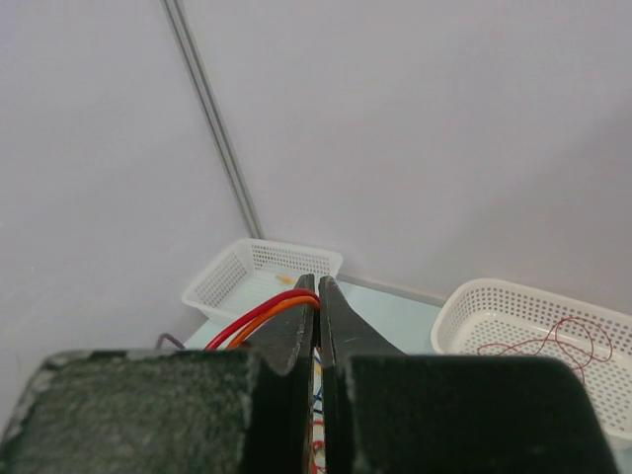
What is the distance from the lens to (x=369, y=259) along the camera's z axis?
968 mm

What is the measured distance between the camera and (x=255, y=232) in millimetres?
1147

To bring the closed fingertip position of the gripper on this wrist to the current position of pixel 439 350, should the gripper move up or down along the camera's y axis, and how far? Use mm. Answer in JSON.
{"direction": "down", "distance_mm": 183}

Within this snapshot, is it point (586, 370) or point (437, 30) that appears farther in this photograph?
point (586, 370)

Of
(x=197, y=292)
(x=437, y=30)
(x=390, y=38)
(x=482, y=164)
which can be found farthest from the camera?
(x=197, y=292)

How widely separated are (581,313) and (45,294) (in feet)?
3.308

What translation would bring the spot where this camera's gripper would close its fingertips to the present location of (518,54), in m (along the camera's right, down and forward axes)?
(0.284, -0.279, 0.394)

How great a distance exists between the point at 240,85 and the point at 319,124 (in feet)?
0.694

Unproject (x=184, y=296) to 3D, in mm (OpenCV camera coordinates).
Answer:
(-332, 140, 938)

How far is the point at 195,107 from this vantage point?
0.927 m

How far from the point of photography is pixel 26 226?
68.3cm

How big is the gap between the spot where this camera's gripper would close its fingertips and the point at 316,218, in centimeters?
83.9

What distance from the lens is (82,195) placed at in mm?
752

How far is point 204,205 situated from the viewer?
1002mm

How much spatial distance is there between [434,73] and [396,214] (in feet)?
1.003

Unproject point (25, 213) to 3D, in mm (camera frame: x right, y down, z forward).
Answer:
(-525, -45, 679)

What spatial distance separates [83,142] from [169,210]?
0.237 m

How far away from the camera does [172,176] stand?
90.8 cm

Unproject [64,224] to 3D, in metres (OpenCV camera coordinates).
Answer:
(-0.492, -0.028, 0.735)

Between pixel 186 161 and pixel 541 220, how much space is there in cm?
77.4

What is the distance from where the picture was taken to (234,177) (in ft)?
3.423

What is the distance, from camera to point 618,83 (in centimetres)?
50.4

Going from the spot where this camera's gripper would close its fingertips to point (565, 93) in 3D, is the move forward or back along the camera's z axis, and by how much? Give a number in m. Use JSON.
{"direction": "forward", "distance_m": 0.392}

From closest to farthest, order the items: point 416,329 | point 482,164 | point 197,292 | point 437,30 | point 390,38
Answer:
1. point 437,30
2. point 390,38
3. point 482,164
4. point 416,329
5. point 197,292

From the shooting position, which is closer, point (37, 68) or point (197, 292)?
point (37, 68)

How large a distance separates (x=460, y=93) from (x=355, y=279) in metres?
0.546

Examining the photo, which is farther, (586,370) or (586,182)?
(586,370)
